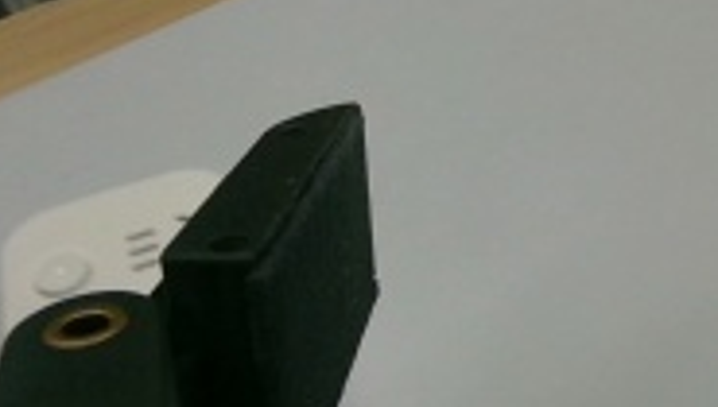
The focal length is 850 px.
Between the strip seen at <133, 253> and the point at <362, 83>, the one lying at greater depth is the point at <362, 83>.
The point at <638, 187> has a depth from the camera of 29.5 cm.
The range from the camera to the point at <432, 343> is 26.2 cm.
